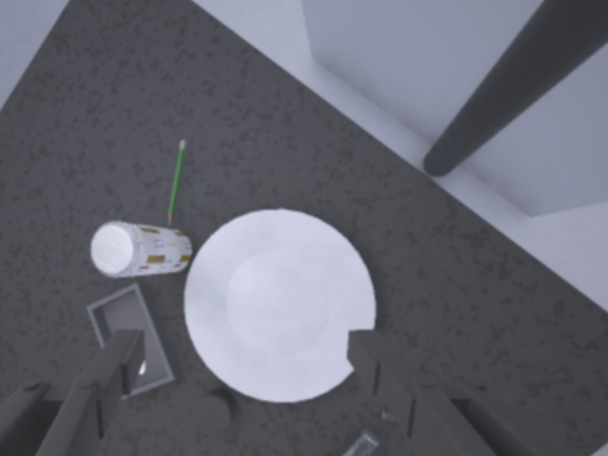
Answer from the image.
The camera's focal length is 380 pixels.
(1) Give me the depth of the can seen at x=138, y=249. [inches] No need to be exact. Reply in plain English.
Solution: 13 inches, roughly.
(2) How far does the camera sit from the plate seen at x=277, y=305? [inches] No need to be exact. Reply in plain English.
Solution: Its depth is about 17 inches.
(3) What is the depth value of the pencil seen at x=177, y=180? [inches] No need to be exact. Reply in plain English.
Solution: Looks like 18 inches.
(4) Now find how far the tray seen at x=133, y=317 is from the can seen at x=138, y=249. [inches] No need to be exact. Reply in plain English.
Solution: It's about 7 inches.
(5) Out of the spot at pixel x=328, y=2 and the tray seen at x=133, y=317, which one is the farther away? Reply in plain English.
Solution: The spot at pixel x=328, y=2.
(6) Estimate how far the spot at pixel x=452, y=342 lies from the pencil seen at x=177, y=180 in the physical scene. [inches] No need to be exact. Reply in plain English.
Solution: Just about 14 inches.
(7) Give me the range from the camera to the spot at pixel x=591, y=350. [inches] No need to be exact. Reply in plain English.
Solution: It's about 16 inches away.
